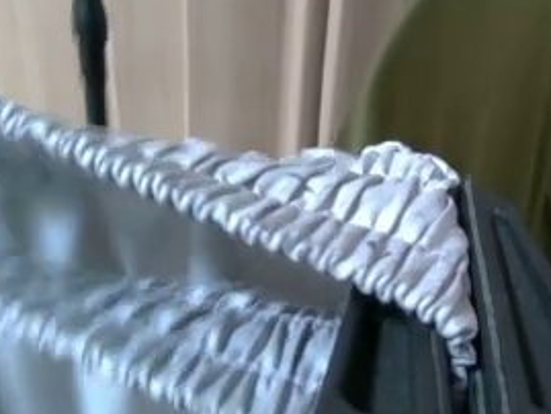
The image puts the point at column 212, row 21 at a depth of 0.78 meters.
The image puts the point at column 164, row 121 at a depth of 0.98 meters.
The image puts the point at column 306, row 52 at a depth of 0.78 meters.
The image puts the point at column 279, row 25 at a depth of 0.78 meters.
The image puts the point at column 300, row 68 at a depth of 0.80 meters.
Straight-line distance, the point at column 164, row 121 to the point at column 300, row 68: 0.26 meters.
